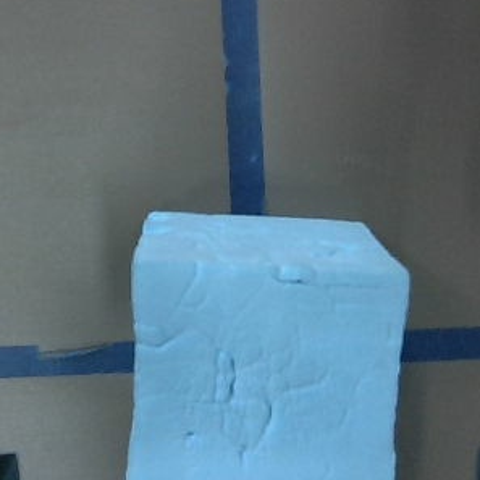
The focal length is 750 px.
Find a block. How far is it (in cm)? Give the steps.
Position in the image: (269, 317)
Edge pixels: (136, 362), (396, 379)
Apparent size = √((396 − 136)² + (379 − 362)²) = 261 px
Actual size ≈ 5.5 cm
Distance from the camera = focal length × actual size / apparent size = 750 × 5.5 / 261 = 15.8 cm
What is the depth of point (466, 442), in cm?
22.3
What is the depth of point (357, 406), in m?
0.160
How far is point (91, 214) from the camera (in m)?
0.216
